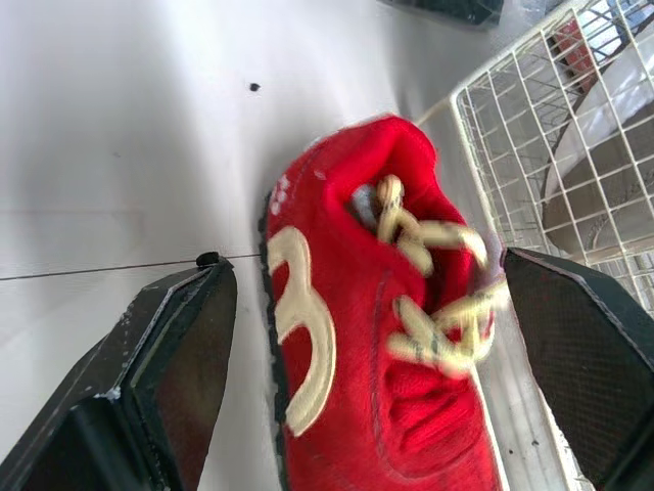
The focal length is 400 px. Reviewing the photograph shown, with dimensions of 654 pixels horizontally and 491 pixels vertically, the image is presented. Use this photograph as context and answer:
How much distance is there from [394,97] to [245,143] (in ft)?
0.367

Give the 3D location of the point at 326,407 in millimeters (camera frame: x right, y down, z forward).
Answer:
(-1, 52, 125)

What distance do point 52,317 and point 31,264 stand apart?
0.017 m

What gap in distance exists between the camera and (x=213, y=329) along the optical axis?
0.081 m

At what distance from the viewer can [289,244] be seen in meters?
0.146

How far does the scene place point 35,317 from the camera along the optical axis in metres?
0.116

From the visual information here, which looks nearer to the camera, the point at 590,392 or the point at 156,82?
the point at 590,392

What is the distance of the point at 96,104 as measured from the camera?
0.144m

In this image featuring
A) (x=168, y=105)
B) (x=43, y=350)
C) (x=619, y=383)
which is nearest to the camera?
(x=619, y=383)

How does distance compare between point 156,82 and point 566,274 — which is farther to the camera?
point 156,82

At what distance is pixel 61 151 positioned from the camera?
0.133 m

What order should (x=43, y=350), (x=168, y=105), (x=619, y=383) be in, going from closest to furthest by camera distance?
1. (x=619, y=383)
2. (x=43, y=350)
3. (x=168, y=105)

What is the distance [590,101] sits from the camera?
158 mm

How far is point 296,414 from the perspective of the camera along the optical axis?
128 mm

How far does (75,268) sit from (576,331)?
135 millimetres

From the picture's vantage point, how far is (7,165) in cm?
12.3

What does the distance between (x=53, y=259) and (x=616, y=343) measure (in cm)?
14.4

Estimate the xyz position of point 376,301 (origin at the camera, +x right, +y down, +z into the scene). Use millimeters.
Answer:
(15, 18, 124)

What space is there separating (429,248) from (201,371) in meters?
0.086

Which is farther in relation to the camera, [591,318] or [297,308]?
[297,308]

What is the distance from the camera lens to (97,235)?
13.0 centimetres

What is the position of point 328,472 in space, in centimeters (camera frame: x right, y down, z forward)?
(0.0, 7.2, 12.4)

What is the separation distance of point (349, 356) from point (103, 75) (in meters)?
0.136
